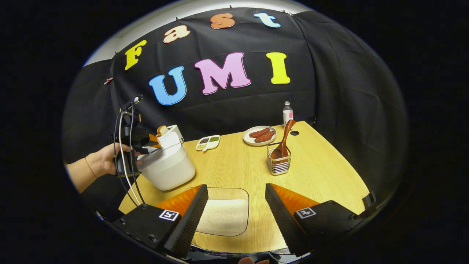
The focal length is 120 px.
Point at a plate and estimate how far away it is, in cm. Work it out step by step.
Pixel: (248, 139)
Edges: (242, 135), (276, 135)
Size in pixels = 276 - 242 = 34 px
Actual size: about 20.5 cm
Depth = focal length * actual size / size in pixels = 120 * 20.5 / 34 = 72.4 cm
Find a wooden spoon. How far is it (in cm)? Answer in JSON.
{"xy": [280, 152], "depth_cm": 40.9}
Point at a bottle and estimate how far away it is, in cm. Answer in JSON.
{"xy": [287, 109], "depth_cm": 62.3}
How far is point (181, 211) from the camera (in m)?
0.075
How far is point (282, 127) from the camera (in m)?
0.742
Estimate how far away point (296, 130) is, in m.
0.658
